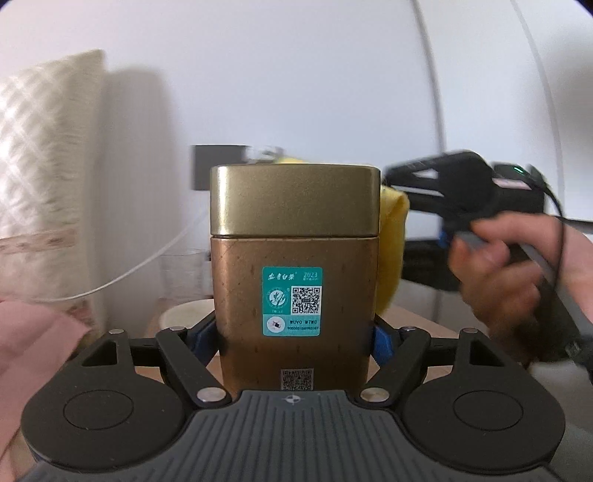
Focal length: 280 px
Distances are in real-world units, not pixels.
Straight-line distance, the spot at (327,197) to the spot at (193,337): 8 cm.
Seen from the camera, the spot at (323,285) lies at a depth of 10 cm.
As far as I can tell, the spot at (271,135) is 66 cm from the camera.
The distance separating the spot at (323,285) and the spot at (327,214) is roughly 3 cm.
The spot at (327,197) is at a depth of 10 cm.
